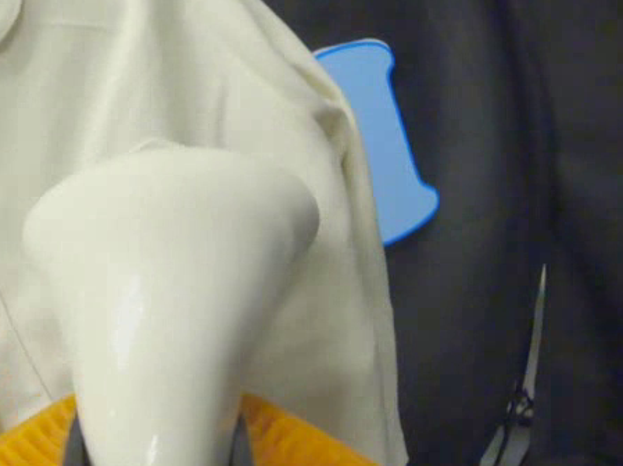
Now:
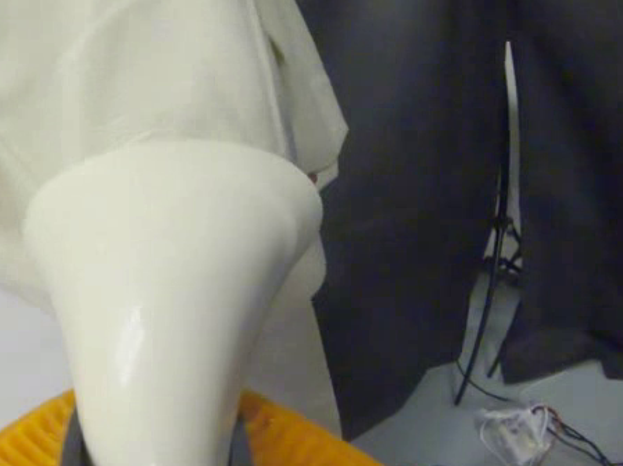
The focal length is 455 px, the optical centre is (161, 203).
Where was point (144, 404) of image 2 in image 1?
moved
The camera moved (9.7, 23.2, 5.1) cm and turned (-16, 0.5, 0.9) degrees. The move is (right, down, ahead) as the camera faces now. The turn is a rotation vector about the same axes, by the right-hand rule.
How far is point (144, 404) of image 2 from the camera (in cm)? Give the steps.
Same point in image 1: it moved, so can't triangulate
Depth ≈ 9.9 cm
